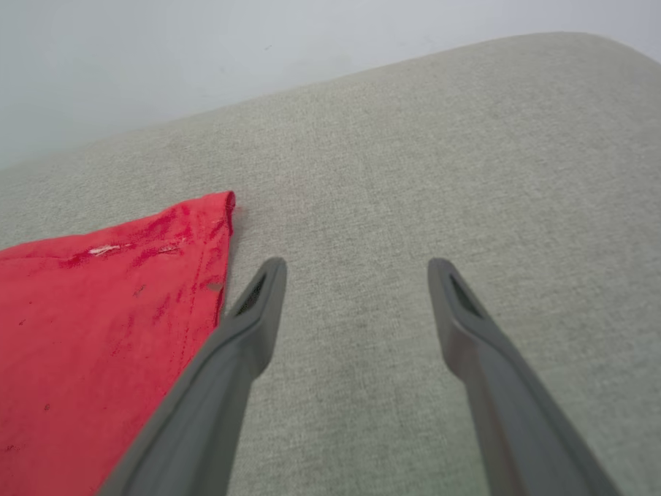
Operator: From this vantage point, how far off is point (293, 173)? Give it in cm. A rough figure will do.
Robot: 23
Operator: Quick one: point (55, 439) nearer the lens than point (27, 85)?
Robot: Yes.
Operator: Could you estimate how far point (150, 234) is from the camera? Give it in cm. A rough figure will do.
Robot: 21
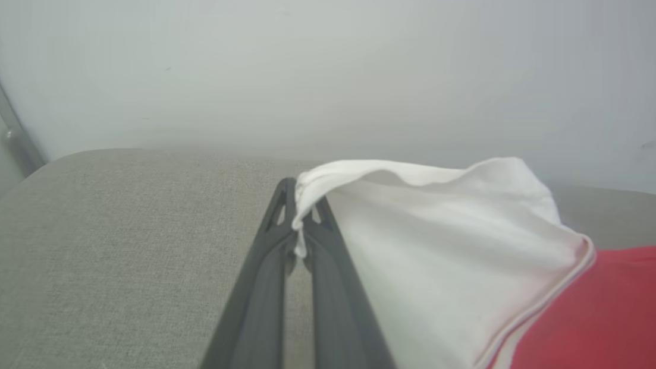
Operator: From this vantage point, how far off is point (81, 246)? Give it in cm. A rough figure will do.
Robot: 26
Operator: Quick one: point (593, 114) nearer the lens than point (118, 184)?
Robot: No.
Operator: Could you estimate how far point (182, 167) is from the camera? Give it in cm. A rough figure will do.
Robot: 38
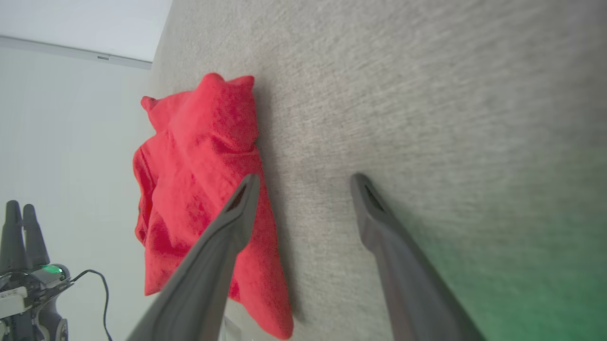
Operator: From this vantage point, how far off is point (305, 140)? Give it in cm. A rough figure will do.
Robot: 11
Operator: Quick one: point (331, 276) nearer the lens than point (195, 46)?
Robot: Yes.
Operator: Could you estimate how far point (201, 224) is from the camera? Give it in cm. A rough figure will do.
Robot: 16
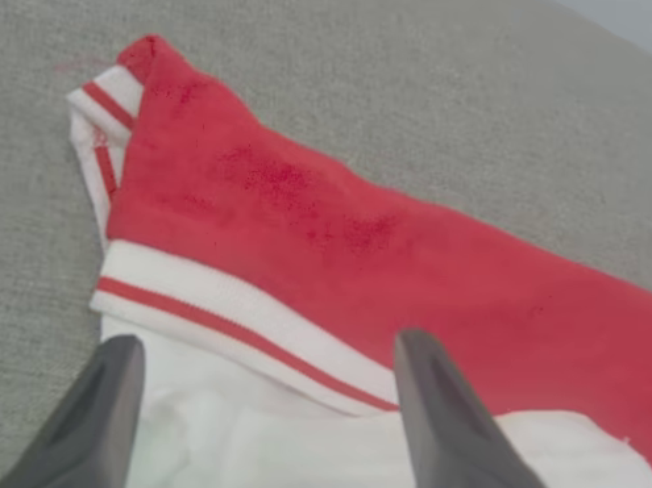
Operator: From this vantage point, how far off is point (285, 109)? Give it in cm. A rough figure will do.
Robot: 23
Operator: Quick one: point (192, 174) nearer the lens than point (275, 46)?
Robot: Yes.
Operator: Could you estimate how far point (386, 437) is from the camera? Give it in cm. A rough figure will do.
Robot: 16
